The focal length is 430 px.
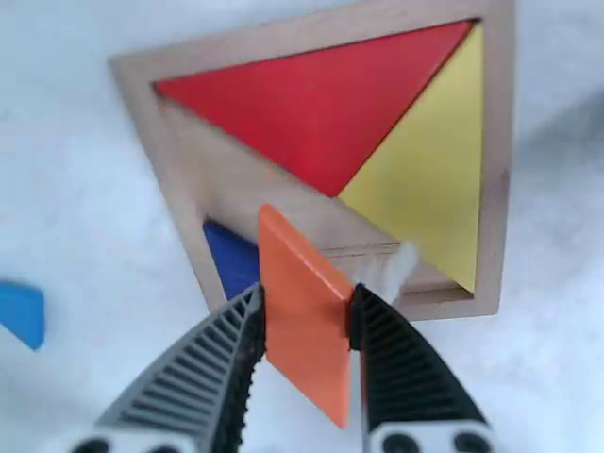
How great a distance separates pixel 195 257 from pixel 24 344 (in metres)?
0.110

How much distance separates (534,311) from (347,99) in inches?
4.99

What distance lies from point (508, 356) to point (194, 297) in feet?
0.485

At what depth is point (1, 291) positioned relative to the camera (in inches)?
7.40

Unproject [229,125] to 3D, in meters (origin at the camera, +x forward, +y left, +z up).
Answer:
(0.145, 0.024, 0.035)

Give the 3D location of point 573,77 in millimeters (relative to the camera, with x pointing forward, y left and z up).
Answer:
(139, -88, 49)

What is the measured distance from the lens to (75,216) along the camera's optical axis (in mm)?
172

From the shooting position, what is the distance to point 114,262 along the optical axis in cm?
18.2

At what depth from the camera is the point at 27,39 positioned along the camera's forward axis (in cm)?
13.8

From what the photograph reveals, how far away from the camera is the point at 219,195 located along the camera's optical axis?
16.4 cm

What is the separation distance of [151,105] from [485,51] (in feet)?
0.355

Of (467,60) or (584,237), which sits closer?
(467,60)

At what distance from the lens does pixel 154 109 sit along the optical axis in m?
0.146

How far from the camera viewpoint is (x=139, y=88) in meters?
0.143

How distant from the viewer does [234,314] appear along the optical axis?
0.110 meters

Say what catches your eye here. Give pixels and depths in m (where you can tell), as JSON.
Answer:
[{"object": "yellow triangle", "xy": [434, 180], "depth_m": 0.151}, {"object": "blue triangle", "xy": [230, 264], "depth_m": 0.175}, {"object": "wooden tray", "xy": [494, 142], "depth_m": 0.144}, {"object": "orange parallelogram", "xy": [297, 274]}, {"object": "red triangle", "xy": [321, 105], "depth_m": 0.140}]

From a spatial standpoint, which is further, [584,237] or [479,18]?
[584,237]

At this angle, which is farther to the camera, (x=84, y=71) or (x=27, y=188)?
(x=27, y=188)
